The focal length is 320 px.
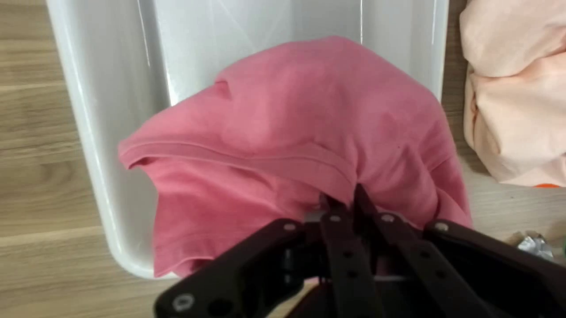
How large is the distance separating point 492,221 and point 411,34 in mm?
267

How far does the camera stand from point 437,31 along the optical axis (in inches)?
9.13

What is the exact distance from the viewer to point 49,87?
1.010 feet

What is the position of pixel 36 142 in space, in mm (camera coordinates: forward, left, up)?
(323, 246, 19)

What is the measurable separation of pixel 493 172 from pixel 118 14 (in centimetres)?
39.3

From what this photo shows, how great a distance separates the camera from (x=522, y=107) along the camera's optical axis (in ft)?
0.995

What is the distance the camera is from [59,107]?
0.314m

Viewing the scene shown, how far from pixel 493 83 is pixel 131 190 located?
0.342 meters

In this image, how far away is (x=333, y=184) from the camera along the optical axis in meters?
0.140

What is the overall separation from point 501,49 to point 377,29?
11.0cm

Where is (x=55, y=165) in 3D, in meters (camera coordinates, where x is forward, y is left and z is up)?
(0.332, 0.233, -0.004)

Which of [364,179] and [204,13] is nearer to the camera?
[364,179]

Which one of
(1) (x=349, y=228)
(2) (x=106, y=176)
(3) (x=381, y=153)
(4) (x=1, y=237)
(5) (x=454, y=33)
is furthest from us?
(4) (x=1, y=237)

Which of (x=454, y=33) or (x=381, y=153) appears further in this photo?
(x=454, y=33)

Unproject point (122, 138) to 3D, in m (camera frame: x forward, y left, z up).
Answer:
(0.266, 0.133, 0.019)

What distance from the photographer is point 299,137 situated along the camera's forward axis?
0.487 feet

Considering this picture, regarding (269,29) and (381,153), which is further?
(269,29)

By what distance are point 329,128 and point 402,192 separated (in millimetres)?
45

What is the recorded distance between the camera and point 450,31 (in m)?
0.322

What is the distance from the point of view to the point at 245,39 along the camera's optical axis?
1.009 ft

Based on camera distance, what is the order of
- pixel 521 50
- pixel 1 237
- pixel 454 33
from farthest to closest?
pixel 1 237
pixel 454 33
pixel 521 50

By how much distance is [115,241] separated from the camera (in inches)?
10.10

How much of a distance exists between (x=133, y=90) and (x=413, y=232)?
0.263m
